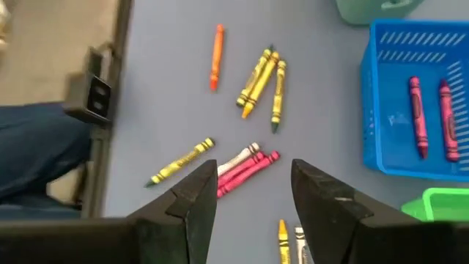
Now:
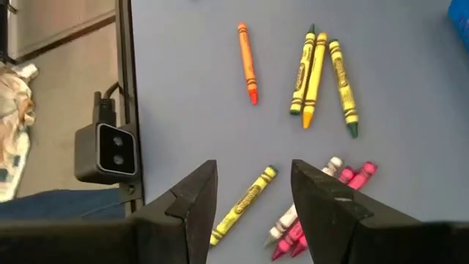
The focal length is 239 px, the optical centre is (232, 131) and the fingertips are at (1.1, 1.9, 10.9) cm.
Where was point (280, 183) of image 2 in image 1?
[215, 151]
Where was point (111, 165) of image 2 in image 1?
[92, 107]
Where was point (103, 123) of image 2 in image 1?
[94, 75]
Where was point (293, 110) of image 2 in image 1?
[238, 102]
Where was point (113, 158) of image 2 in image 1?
[95, 102]
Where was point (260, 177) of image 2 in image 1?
[200, 144]
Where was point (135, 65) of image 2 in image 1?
[129, 33]
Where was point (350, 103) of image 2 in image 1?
[277, 108]
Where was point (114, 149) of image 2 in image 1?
[97, 96]
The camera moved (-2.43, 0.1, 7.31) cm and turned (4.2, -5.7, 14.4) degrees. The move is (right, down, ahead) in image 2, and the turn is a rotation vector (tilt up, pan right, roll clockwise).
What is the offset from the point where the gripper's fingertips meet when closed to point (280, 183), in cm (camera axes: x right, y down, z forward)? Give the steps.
In image 1: (215, 151)
Lens distortion: small
Without the rotation = (215, 151) rotated by (-4.2, 5.7, -14.4) degrees = (246, 169)
Shift in x = 246 - 280 = -34 px
Pixels from centre = 246 - 232 = 14 px
Depth = (focal length * move right - pixels from centre * move ahead) / shift = (239 * (-2.43) - 14 * 7.31) / (-34) = (-580.77 - 102.34) / (-34) = -683.11 / (-34) = 20.1 cm
Right of the camera = (x - centre x) * depth / focal length = (280 - 232) * 20.1 / 239 = 4.0 cm
Down from the camera = (y - centre y) * depth / focal length = (183 - 131) * 20.1 / 239 = 4.4 cm
Offset = (right, down, depth) - fingertips = (4.0, 4.4, 20.1) - (1.1, 1.9, 10.9) = (2.9, 2.5, 9.2) cm
If I closed now, would that point be between the fingertips? no
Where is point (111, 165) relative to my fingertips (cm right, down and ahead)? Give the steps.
In image 1: (92, 107)
Lens distortion: small, but the point shifts too little to triangulate reliably
Depth ≈ 19.6 cm
Right of the camera ≈ -10.1 cm
Down from the camera ≈ 2.8 cm
Offset = (right, down, depth) - fingertips = (-10.1, 2.8, 19.6) - (1.1, 1.9, 10.9) = (-11.2, 0.9, 8.7) cm
If I closed now, would that point be between the fingertips? no
